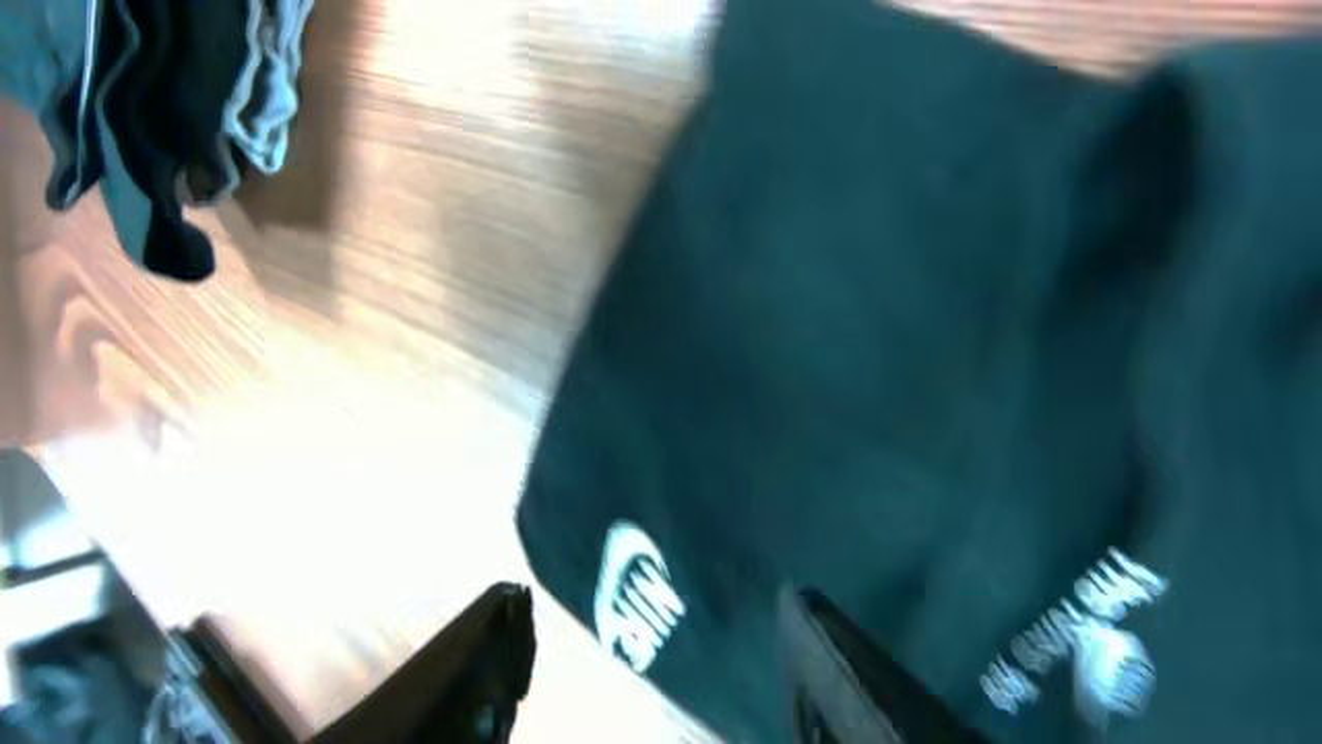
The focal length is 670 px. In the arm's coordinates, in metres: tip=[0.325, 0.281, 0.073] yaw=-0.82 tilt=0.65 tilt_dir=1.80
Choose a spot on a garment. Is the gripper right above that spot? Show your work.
Garment: at (938, 395)
Going straight down, the gripper lands at: (825, 492)
Offset right in the picture ≈ 0.023 m
Offset up in the picture ≈ 0.024 m
Picture right, in the arm's axes = (cos(yaw), sin(yaw)) = (cos(-0.82), sin(-0.82)) = (0.682, -0.731)
Picture up, in the arm's axes = (-sin(yaw), cos(yaw)) = (0.731, 0.682)
Move = offset right * picture right + offset up * picture up = 0.023 * (0.682, -0.731) + 0.024 * (0.731, 0.682) = (0.033, 0.000) m
New position = tip + move = (0.325, 0.281) + (0.033, 0.000) = (0.358, 0.281) m
Distance to move = sqrt(0.033^2 + 0.000^2) = 0.033 m
Lined up (within 0.02 m)? 0.033 >= 0.02, so no
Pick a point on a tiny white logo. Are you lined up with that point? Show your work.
Tiny white logo: at (635, 602)
Going straight down, the gripper lands at: (825, 492)
Offset right in the picture ≈ -0.047 m
Offset up in the picture ≈ -0.036 m
Picture right, in the arm's axes = (cos(yaw), sin(yaw)) = (cos(-0.82), sin(-0.82)) = (0.682, -0.731)
Picture up, in the arm's axes = (-sin(yaw), cos(yaw)) = (0.731, 0.682)
Move = offset right * picture right + offset up * picture up = -0.047 * (0.682, -0.731) + (-0.036) * (0.731, 0.682) = (-0.058, 0.010) m
New position = tip + move = (0.325, 0.281) + (-0.058, 0.010) = (0.267, 0.291) m
Distance to move = sqrt((-0.058)^2 + 0.010^2) = 0.059 m
Lined up (within 0.02 m)? 0.059 >= 0.02, so no
